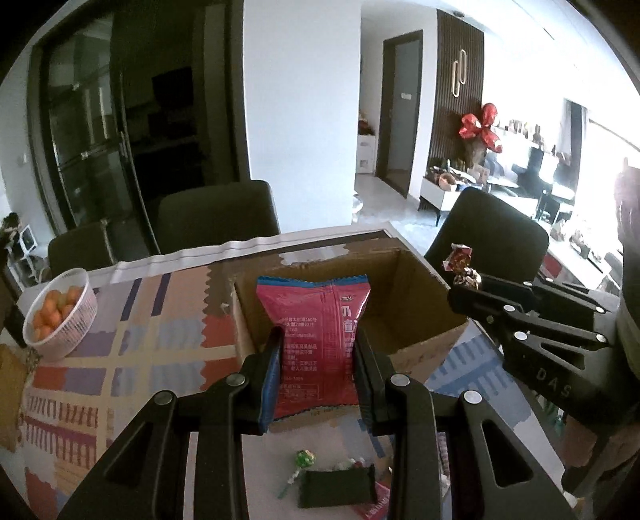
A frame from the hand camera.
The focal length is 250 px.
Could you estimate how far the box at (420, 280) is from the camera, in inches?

Roughly 11.9 in from the viewpoint.

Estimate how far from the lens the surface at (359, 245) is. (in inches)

Depth: 23.8 in.

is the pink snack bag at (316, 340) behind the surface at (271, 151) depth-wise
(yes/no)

no

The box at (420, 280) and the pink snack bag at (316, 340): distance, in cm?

The distance is about 24.1 cm.

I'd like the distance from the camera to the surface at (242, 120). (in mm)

Approximately 1021 mm.

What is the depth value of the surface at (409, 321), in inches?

Roughly 13.4 in from the viewpoint.

